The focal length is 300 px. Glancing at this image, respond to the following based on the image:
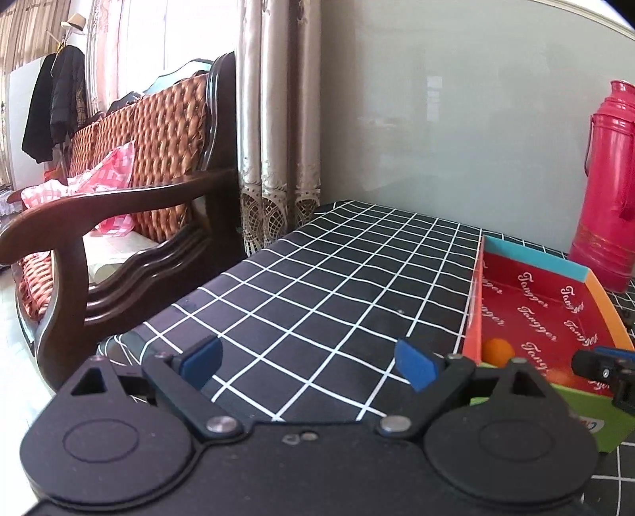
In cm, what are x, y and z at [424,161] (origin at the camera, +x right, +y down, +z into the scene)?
(23.2, -22.2, 54.8)

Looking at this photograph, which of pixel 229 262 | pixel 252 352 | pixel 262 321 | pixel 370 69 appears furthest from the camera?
pixel 229 262

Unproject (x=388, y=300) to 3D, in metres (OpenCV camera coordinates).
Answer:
(0.079, 0.032, 0.297)

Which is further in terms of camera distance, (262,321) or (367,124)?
(367,124)

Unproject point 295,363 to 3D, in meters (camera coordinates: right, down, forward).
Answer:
(-0.013, 0.073, 0.223)

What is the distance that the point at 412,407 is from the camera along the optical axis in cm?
6.5

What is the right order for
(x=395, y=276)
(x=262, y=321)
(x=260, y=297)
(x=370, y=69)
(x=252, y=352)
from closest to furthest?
(x=252, y=352) → (x=262, y=321) → (x=260, y=297) → (x=395, y=276) → (x=370, y=69)

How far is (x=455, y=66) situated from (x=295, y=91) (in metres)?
0.34

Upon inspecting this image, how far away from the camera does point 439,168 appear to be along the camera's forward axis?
537 mm

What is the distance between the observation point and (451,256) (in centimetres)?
39.3

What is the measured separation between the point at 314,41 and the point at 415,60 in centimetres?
21.3

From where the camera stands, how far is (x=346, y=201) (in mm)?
627

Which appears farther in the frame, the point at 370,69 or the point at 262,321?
the point at 370,69

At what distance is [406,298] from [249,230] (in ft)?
1.45

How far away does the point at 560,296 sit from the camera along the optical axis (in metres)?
0.28

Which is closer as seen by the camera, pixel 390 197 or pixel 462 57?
pixel 462 57

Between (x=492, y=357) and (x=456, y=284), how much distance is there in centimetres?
16.6

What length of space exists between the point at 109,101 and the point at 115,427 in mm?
1864

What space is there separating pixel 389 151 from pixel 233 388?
0.56 metres

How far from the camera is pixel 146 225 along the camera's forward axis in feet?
2.58

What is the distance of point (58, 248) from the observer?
364 mm

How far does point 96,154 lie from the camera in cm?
106.7

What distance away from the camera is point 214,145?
0.64 m
